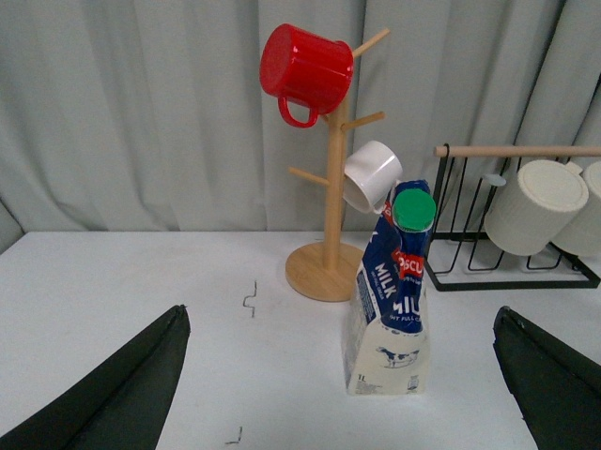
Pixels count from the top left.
- fingers to the cup located at (305,69) forward along the tool axis: 0.291 m
- the cup located at (305,69) sideways distance from gripper: left by 0.004 m
- the cup located at (305,69) above/below tool axis (wrist cam): up by 0.026 m
